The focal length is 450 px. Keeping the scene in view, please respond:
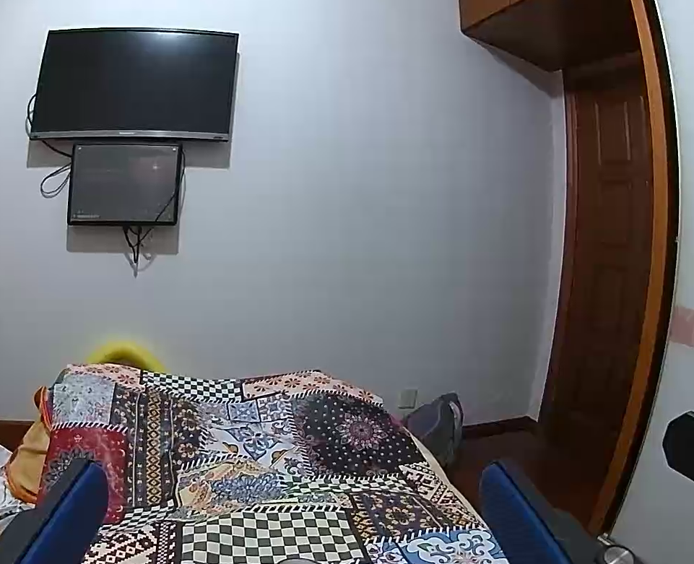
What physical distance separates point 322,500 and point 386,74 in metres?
1.739

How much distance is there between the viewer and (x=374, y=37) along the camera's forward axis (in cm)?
174.1

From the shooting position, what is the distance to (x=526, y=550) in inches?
3.11

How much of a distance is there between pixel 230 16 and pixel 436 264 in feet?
4.495

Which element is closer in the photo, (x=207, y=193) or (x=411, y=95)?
(x=207, y=193)

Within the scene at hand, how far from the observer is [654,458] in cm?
101.9

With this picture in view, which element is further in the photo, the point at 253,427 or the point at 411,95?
the point at 411,95

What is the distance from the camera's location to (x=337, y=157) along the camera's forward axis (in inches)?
68.08

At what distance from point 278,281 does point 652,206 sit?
169.5 cm

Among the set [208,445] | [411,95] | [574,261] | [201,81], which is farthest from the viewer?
[574,261]

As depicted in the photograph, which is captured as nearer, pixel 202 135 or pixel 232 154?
pixel 202 135

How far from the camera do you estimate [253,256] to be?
5.375 feet

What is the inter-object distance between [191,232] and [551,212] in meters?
1.830

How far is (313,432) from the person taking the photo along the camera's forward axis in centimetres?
89.2

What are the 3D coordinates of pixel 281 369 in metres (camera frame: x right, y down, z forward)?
(-0.260, 0.346, 1.727)

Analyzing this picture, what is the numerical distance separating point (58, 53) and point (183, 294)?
1053mm

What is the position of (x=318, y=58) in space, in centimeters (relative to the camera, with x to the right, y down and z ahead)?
(-9.1, -92.3, 165.7)

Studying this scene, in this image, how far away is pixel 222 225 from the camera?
1581 millimetres

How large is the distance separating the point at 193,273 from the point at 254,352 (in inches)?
15.38

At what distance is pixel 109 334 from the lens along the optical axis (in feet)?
4.752

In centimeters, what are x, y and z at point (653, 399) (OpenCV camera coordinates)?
(93.7, 31.2, 106.7)

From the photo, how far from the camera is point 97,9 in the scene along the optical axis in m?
1.287

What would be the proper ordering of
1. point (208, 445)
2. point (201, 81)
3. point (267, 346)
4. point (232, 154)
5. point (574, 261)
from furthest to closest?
point (574, 261) > point (267, 346) > point (232, 154) > point (201, 81) > point (208, 445)
